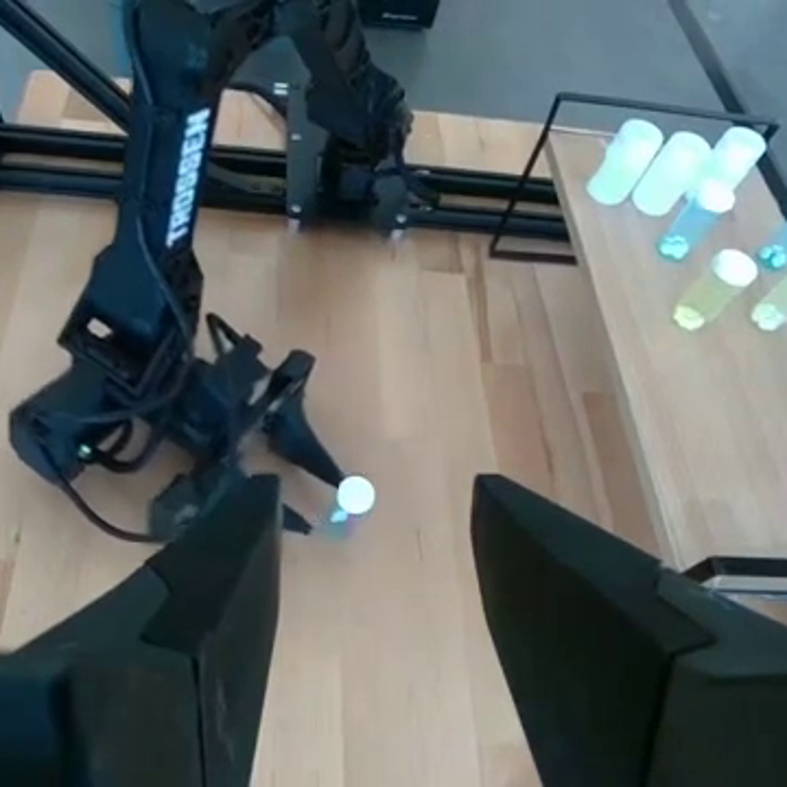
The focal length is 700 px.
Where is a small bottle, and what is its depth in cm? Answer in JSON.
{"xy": [729, 276], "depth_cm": 46.3}
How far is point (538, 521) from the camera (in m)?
0.085
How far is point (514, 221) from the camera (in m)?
0.741
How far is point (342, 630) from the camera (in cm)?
50.8
